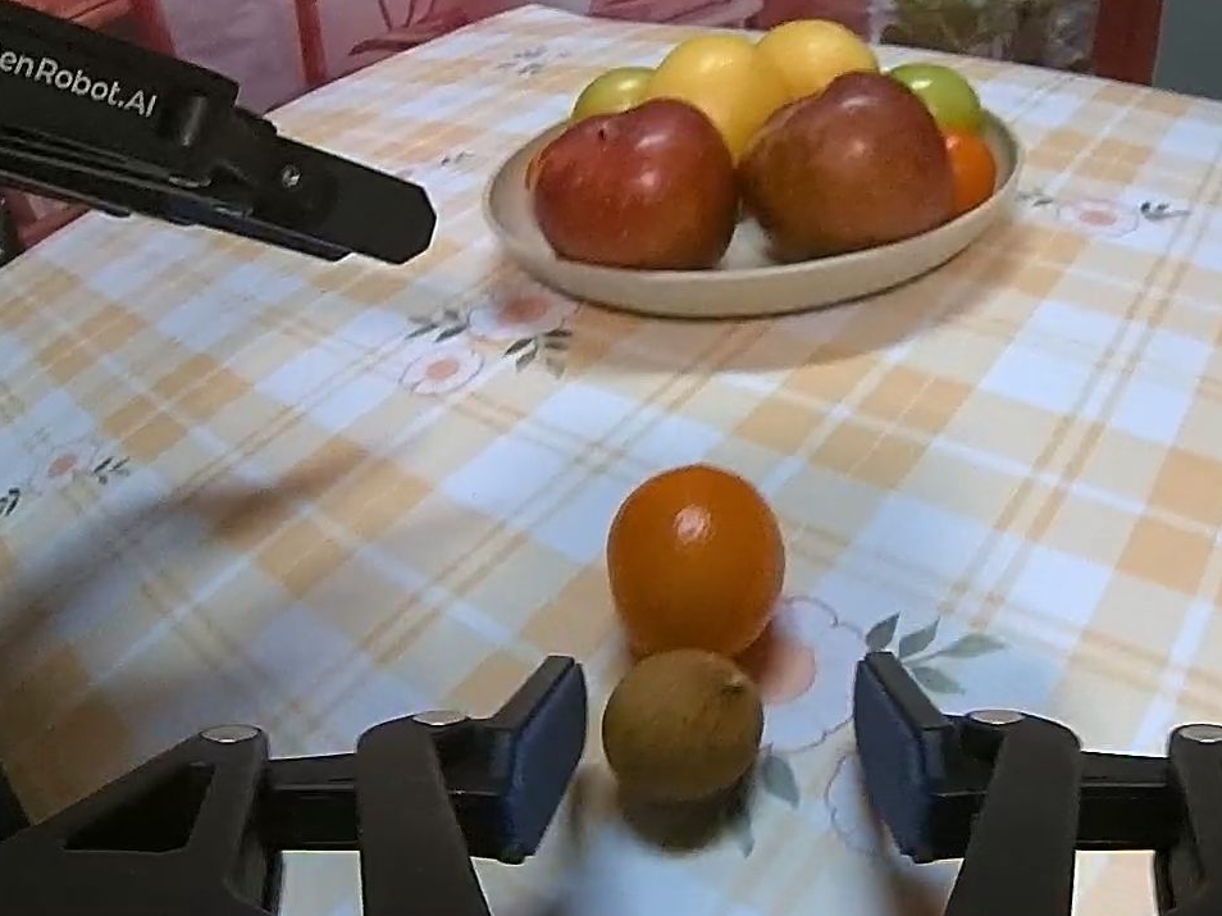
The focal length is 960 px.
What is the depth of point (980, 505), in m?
0.22
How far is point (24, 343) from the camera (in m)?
0.36
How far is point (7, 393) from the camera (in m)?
0.33
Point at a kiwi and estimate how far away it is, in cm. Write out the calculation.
Position in the image: (683, 728)
Edge pixels: (601, 728), (762, 728)
Apparent span = 762 − 601 = 161 px
Physical span ≈ 2.5 cm
Depth = focal length × physical span / apparent span = 960 × 2.5 / 161 = 14.9 cm
